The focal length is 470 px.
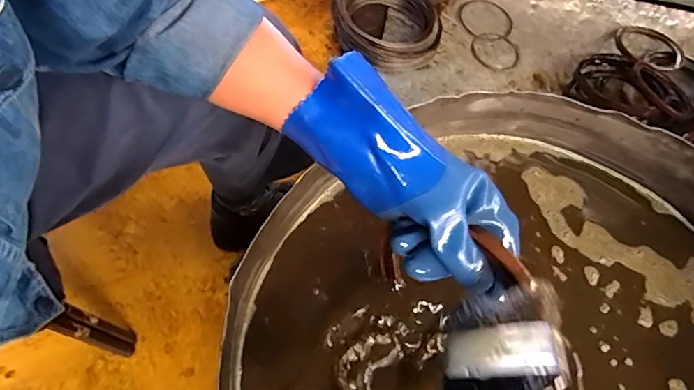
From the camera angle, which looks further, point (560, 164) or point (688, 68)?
point (688, 68)

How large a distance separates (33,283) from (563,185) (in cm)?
54.5

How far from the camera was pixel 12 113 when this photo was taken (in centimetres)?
27.3

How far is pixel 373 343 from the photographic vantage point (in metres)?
0.451

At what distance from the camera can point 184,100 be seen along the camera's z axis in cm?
38.6

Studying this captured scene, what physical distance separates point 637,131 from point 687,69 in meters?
0.635

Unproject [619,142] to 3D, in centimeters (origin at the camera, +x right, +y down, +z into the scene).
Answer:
(29.6, -5.8, 50.3)

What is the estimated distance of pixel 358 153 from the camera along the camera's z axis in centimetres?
33.9

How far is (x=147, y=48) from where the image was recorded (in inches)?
12.79

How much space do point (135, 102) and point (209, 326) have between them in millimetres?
442

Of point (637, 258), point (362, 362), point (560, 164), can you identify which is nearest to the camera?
point (362, 362)

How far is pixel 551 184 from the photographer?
0.532 meters

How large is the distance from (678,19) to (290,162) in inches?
36.12

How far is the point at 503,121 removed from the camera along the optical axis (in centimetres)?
52.8

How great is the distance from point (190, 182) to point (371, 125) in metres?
0.573

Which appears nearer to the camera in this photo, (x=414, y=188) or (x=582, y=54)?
(x=414, y=188)

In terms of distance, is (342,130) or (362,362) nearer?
(342,130)

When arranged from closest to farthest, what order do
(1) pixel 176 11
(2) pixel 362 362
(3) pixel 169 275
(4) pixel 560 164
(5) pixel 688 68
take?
(1) pixel 176 11, (2) pixel 362 362, (4) pixel 560 164, (3) pixel 169 275, (5) pixel 688 68

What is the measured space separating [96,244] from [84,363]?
0.594 feet

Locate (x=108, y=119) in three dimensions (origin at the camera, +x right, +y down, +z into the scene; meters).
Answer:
(-0.206, -0.066, 0.403)

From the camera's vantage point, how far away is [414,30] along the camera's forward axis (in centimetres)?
96.2

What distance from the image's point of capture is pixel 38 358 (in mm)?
693

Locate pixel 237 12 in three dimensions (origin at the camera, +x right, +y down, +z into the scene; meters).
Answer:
(-0.079, -0.131, 0.330)
